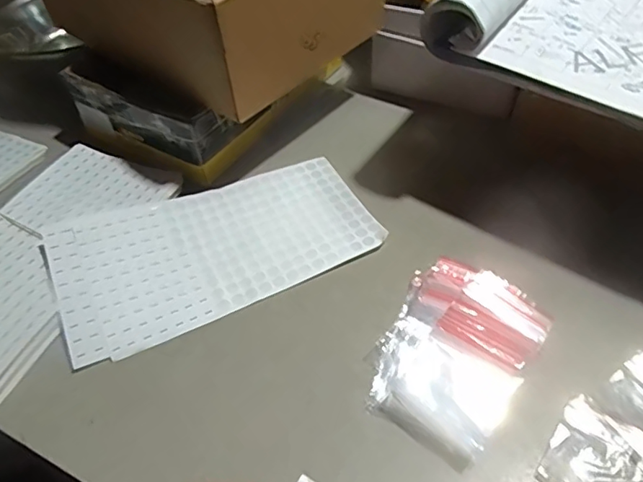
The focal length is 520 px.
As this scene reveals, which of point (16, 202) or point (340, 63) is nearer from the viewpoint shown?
point (16, 202)

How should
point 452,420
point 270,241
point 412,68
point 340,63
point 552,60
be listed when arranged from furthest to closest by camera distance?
point 340,63 → point 412,68 → point 270,241 → point 552,60 → point 452,420

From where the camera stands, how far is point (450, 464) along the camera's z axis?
0.318m

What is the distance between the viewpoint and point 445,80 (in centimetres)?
53.4

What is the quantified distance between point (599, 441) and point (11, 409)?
1.264 feet

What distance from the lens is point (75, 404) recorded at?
1.172 ft

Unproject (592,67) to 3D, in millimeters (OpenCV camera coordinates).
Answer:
(192, -123, 368)

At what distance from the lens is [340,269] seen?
0.418m

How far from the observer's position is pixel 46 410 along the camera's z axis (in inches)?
13.93

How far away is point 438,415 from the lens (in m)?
0.332

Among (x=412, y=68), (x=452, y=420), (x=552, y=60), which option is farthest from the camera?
(x=412, y=68)

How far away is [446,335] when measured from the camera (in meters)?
0.358

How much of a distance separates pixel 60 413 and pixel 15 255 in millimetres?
155

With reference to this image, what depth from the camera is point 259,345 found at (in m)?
0.380

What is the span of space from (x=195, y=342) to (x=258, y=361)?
0.052 metres

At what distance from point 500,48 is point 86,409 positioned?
0.394 meters

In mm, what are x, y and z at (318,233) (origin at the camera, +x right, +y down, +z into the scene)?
(-2, -7, 447)

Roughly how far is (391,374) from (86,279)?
0.247 m

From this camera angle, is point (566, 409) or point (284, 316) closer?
point (566, 409)

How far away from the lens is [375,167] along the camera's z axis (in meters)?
0.508

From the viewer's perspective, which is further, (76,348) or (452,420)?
(76,348)

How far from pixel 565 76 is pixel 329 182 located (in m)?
0.213

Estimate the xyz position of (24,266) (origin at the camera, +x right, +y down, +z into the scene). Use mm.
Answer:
(-244, 21, 427)
